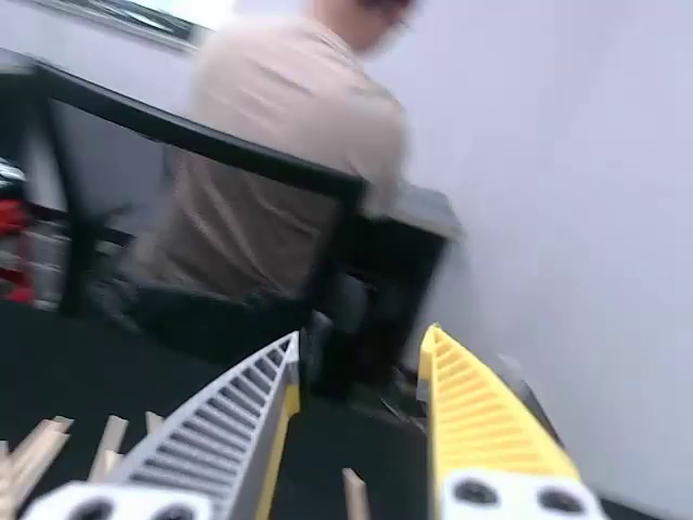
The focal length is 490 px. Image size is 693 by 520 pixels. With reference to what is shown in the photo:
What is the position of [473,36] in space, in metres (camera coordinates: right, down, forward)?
(0.422, -0.660, 1.503)

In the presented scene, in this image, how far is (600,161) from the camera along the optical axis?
49.61 inches

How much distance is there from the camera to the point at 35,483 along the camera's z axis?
1.106ft

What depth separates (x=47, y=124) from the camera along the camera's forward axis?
67.5 centimetres

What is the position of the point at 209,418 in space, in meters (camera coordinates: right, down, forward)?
(-0.024, 0.031, 0.094)

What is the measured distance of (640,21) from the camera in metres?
1.226

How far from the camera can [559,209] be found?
140.3 cm

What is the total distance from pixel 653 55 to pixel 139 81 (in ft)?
4.922

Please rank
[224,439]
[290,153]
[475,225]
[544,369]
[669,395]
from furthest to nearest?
[475,225]
[544,369]
[669,395]
[290,153]
[224,439]

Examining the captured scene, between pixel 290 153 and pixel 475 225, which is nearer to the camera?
pixel 290 153

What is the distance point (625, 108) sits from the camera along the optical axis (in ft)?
3.981

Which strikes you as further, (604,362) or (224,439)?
(604,362)

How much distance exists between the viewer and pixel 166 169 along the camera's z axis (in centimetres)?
71.7

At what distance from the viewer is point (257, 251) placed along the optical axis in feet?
2.420

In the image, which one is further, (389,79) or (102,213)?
(389,79)

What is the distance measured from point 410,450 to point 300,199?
0.373 metres

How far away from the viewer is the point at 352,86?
2.174 feet

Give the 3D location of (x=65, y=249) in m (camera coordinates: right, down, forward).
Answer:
(-0.414, -0.006, 0.761)

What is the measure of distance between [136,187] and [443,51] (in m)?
1.149

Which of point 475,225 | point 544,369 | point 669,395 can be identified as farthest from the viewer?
point 475,225

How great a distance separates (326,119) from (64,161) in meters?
0.375

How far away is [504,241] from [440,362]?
1.633 metres

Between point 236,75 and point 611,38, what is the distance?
116.4 centimetres
